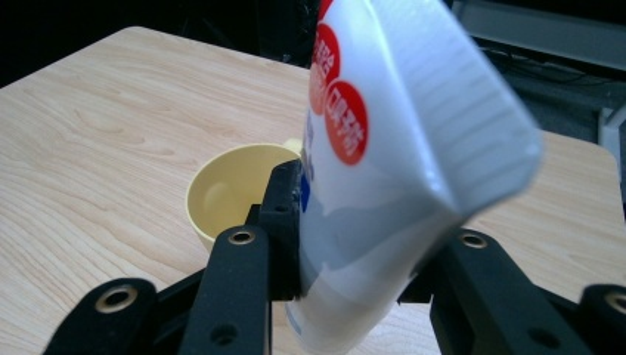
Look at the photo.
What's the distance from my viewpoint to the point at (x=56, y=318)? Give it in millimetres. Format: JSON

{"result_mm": 256}

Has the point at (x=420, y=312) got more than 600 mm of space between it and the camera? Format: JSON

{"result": false}

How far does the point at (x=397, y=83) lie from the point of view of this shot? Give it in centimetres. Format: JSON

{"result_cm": 5.1}

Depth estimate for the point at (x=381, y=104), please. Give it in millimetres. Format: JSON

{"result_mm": 52}

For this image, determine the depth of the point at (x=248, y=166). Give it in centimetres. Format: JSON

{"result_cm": 24.6}

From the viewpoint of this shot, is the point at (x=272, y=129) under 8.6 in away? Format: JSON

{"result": false}

